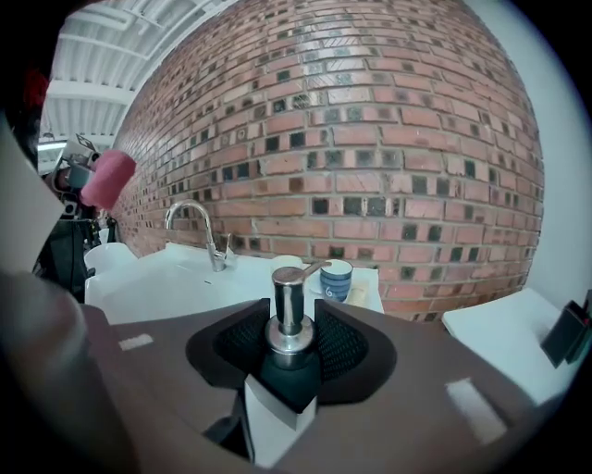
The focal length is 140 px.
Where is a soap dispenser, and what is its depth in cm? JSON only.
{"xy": [289, 318], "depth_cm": 7.8}
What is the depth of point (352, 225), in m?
0.356
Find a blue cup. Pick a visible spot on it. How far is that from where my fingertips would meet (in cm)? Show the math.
Where the fingertips would meet: pixel (285, 298), depth ≈ 10.7 cm
Blue cup: pixel (336, 279), depth ≈ 29.1 cm
Ahead = object depth - fingertip depth = 29.1 - 10.7 = 18.4 cm
Right of the fingertips ≈ 9.8 cm
Down from the fingertips ≈ 4.9 cm
Distance = √(ahead² + right² + down²) = √(18.4² + 9.8² + 4.9²) = 21.4 cm
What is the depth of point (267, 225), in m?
0.437
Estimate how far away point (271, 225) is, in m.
0.433
